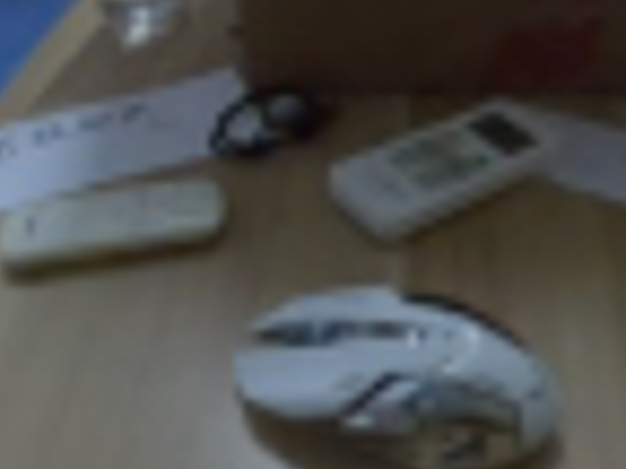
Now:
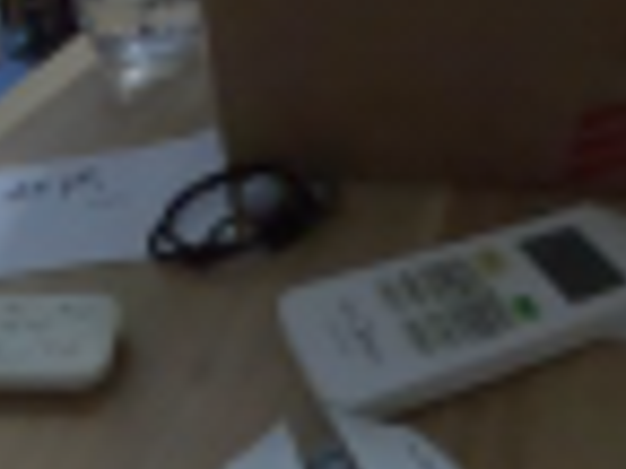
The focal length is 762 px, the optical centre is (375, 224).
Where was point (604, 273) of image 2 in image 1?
[522, 139]
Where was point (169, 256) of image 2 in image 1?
[228, 152]
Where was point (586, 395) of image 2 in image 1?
[524, 209]
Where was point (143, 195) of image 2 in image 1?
[189, 117]
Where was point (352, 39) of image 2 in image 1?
out of view
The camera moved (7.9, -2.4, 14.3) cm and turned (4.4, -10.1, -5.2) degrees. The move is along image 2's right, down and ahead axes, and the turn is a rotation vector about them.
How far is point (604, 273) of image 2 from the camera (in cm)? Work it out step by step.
Match in image 1: (522, 139)
Lens distortion: too large to triangulate
Depth by eye ≈ 26.4 cm
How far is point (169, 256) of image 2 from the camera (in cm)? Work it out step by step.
Match in image 1: (228, 152)
Lens distortion: small
Corrected for the turn = (228, 152) rotated by (-4.4, 10.1, 5.2) degrees = (369, 205)
Disparity in x = 369 − 169 = 200 px
Pixels from centre = 369 − 375 = -6 px
Depth = (focal length × move right − pixels from centre × move ahead) / disparity = (762 × 7.9 − (-6) × 14.3) / 200 = (6019.8 − (-85.8)) / 200 = 6105.6 / 200 = 30.5 cm
